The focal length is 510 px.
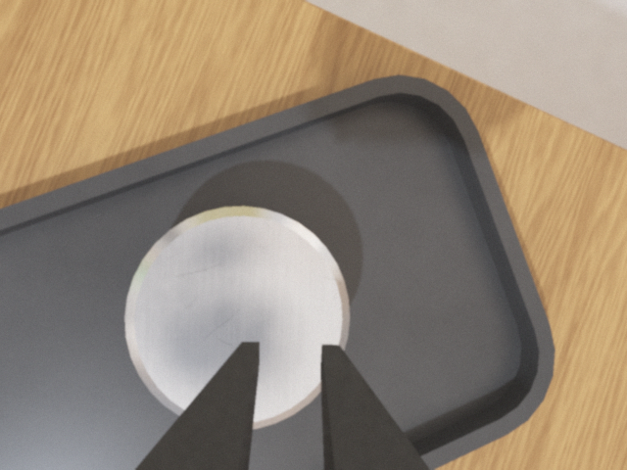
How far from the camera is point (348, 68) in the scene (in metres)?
0.24

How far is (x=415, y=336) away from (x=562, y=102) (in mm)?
992

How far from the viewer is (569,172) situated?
25.6 cm

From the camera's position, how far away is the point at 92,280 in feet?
0.69

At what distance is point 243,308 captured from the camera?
18.7 cm

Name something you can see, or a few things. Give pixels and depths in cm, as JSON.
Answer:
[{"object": "can", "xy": [235, 301], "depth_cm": 18.7}, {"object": "tray", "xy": [63, 264], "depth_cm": 20.9}]

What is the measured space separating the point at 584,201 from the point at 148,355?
21.7 cm

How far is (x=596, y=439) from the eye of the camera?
25.4 centimetres

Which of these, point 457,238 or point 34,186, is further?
point 457,238

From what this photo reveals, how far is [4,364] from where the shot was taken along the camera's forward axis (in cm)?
20.4

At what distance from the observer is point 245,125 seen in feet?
0.69

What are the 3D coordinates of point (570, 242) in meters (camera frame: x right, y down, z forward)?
(0.127, 0.004, 0.255)

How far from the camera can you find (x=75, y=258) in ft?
0.69

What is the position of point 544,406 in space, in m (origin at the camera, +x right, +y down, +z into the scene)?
(0.112, 0.083, 0.250)

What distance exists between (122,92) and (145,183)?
4.2 cm

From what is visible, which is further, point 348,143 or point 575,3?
point 575,3

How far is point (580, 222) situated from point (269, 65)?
170mm
